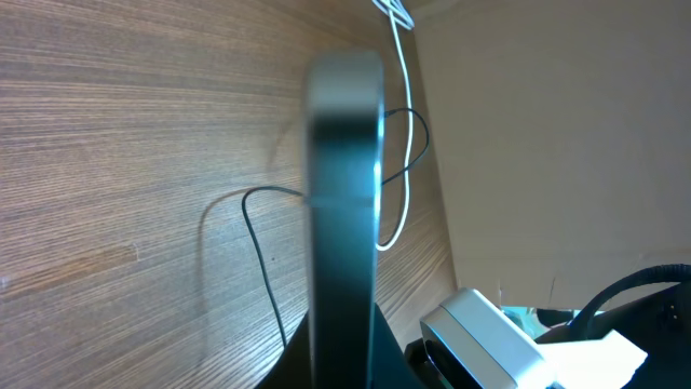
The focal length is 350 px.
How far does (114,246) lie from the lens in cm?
29.9

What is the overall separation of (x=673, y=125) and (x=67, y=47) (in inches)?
35.52

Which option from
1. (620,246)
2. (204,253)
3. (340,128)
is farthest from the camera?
(620,246)

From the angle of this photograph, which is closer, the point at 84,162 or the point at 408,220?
the point at 84,162

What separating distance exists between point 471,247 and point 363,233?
3.003 feet

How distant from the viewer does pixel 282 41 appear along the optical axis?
1.613 feet

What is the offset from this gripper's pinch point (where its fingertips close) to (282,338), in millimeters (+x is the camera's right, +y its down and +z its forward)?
(-79, 146, 342)

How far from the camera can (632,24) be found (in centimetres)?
64.0

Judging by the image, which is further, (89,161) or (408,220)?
(408,220)

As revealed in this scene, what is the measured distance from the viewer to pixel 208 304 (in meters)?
0.363

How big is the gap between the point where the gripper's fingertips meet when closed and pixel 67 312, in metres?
0.282

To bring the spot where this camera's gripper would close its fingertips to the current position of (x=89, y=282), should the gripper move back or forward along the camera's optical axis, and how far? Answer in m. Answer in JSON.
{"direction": "forward", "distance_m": 0.186}

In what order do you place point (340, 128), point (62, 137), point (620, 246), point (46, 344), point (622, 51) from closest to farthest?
1. point (340, 128)
2. point (46, 344)
3. point (62, 137)
4. point (622, 51)
5. point (620, 246)

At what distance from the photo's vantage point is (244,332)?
0.395 metres

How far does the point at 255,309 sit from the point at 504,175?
0.652m

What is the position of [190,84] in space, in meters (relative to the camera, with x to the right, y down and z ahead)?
(-0.166, -0.118, 0.372)

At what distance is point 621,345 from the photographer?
0.155 m

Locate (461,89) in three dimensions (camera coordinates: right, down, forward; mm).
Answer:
(276, -254, 834)

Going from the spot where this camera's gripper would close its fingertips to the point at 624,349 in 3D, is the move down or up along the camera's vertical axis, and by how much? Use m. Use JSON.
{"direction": "down", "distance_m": 0.035}

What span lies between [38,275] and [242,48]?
1.036 feet

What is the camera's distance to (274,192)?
1.487ft

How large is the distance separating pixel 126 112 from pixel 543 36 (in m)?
0.774

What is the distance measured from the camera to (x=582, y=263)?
0.762 metres

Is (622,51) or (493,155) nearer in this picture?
(622,51)

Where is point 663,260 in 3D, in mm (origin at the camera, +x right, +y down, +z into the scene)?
(627, 129, 684)

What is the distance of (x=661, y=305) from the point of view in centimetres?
15.1

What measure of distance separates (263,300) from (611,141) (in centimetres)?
72.3
